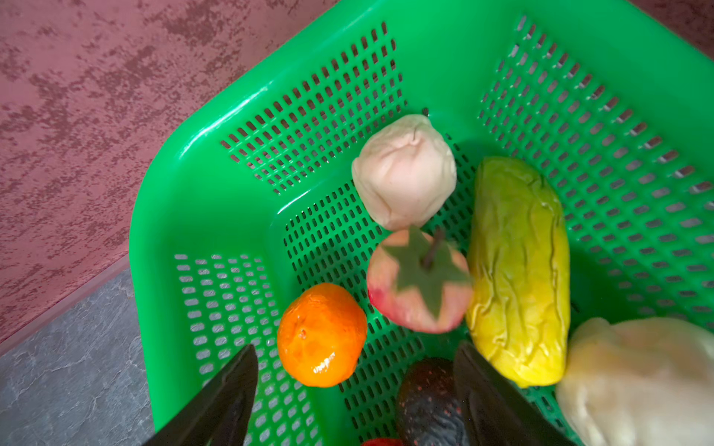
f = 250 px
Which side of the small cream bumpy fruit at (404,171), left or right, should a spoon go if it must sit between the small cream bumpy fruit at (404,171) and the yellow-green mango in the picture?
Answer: right
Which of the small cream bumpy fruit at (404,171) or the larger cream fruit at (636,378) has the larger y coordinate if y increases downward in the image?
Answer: the larger cream fruit
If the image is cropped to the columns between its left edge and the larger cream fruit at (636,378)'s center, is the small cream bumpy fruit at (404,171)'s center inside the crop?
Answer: yes
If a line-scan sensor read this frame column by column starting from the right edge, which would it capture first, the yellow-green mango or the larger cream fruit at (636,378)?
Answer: the larger cream fruit
